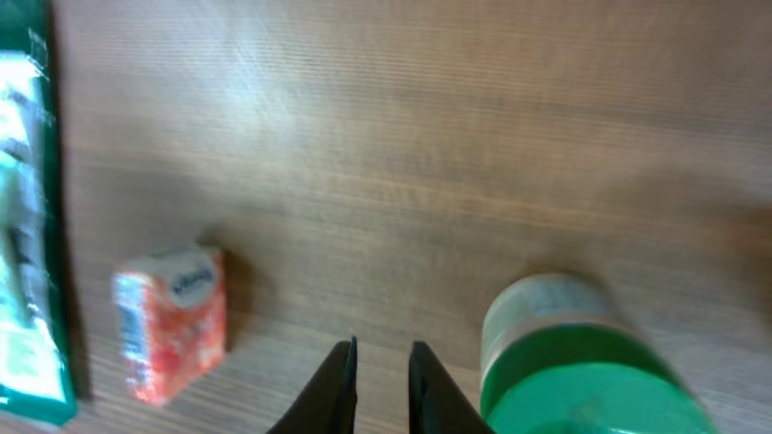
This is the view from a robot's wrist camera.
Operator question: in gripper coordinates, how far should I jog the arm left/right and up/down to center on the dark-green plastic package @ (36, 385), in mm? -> left 253 mm, down 159 mm
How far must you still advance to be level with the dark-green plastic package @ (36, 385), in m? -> 0.133 m
